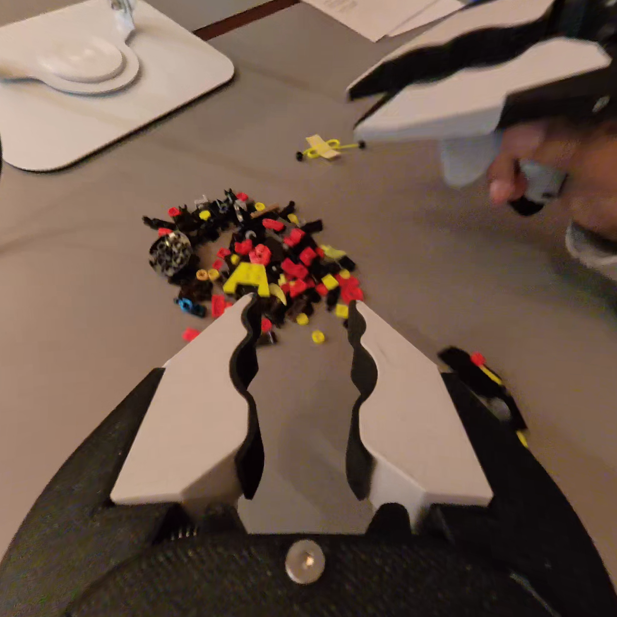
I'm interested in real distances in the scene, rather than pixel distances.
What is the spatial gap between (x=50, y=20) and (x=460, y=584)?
496 mm

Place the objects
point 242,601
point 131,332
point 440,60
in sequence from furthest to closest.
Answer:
point 131,332, point 440,60, point 242,601

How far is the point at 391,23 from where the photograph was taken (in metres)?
0.46

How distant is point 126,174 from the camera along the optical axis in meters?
0.27

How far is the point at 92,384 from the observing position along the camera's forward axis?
19.3 cm

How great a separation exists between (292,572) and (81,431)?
7.24 inches

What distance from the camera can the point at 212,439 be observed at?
7.2cm

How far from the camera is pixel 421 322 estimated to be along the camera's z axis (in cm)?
25.1

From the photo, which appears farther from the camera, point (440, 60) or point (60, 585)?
point (440, 60)

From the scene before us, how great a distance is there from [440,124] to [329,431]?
0.17 metres

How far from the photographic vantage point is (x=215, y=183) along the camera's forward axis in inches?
11.13

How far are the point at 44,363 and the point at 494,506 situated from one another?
0.764ft

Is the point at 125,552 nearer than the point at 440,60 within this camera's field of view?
Yes

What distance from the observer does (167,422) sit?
76 millimetres

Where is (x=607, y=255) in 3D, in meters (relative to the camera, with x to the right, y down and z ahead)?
(0.193, -0.033, 0.217)

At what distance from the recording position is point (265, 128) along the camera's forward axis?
1.065ft

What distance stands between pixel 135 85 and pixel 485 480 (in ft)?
1.28

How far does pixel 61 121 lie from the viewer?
28.0 centimetres

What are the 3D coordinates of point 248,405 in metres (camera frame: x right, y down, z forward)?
(-0.015, 0.024, 0.081)

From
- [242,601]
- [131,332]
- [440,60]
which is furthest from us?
[131,332]

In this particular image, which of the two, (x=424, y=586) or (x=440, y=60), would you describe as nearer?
(x=424, y=586)

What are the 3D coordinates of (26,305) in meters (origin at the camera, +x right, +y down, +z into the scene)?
(-0.175, 0.000, 0.209)
